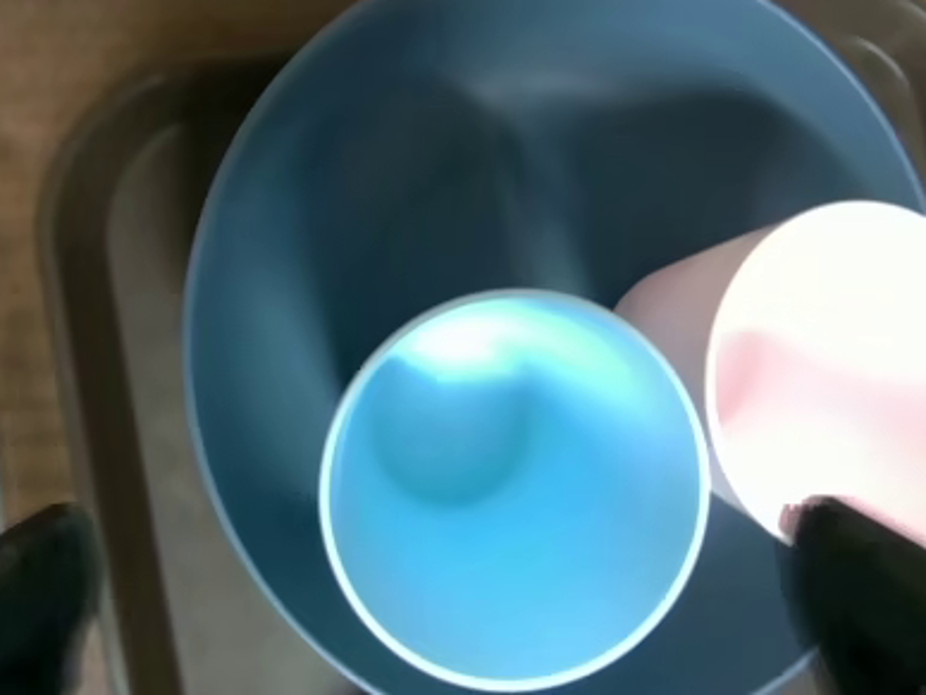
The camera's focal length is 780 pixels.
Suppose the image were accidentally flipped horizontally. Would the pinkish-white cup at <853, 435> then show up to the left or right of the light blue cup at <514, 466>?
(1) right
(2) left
(2) left

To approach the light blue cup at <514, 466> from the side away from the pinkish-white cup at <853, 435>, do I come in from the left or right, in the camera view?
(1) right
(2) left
(2) left

